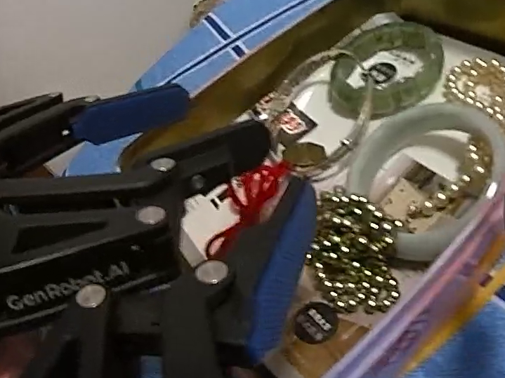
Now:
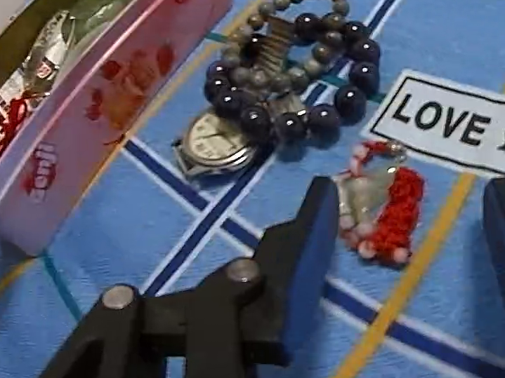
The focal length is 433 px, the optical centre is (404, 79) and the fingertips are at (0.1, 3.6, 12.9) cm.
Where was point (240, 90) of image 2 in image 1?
out of view
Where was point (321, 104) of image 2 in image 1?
out of view
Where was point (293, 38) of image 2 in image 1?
out of view
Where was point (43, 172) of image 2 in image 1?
[402, 346]
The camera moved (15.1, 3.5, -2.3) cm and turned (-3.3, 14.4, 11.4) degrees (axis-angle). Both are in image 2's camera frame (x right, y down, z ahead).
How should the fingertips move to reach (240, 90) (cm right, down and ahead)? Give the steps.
Match in image 1: out of view, so can't triangulate
Estimated depth ≈ 16.7 cm
Right of the camera ≈ -6.7 cm
Down from the camera ≈ 0.5 cm
Offset = (right, down, depth) - fingertips = (-6.7, 0.5, 16.7) - (0.1, 3.6, 12.9) = (-6.8, -3.1, 3.8) cm
Between the fingers? no
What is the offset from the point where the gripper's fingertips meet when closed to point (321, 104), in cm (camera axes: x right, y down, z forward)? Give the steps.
Match in image 1: out of view, so can't triangulate
Estimated depth ≈ 16.7 cm
Right of the camera = (x - centre x) · depth / focal length = (321 - 404) · 16.7 / 433 = -3.2 cm
Down from the camera = (y - centre y) · depth / focal length = (104 - 79) · 16.7 / 433 = 1.0 cm
Offset = (right, down, depth) - fingertips = (-3.2, 1.0, 16.7) - (0.1, 3.6, 12.9) = (-3.3, -2.6, 3.8) cm
Between the fingers? no
